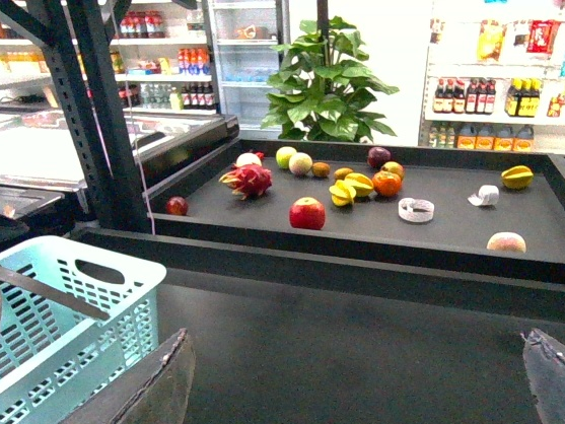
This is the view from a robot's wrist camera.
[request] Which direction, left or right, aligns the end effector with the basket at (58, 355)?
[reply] Left, that's it.
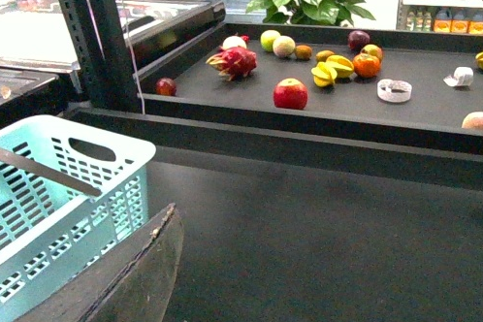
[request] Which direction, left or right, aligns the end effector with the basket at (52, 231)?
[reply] Left, that's it.
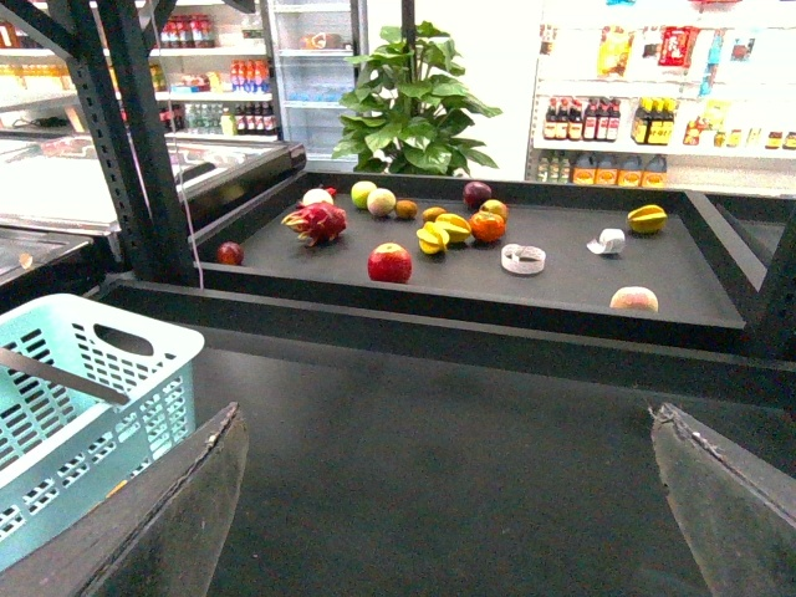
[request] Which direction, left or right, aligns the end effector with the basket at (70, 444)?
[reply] Left, that's it.
